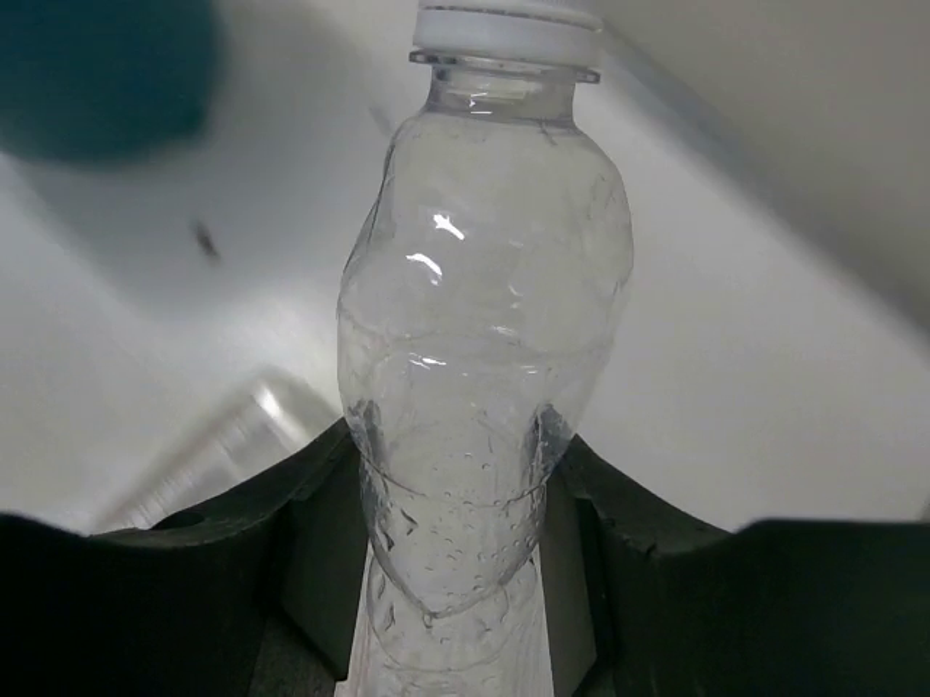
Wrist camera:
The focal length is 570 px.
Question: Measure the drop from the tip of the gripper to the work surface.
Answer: About 27.2 centimetres

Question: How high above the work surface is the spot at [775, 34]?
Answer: About 8.9 centimetres

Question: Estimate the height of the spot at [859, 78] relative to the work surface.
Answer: About 10.3 centimetres

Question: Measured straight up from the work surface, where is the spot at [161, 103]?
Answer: About 3.7 centimetres

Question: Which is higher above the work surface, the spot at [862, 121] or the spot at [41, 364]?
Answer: The spot at [862, 121]

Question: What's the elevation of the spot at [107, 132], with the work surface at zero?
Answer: About 4.3 centimetres

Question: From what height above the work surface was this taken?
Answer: About 42.3 centimetres

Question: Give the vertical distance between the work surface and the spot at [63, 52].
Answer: About 12.2 centimetres

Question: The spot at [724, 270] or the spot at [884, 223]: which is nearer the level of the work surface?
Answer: The spot at [724, 270]

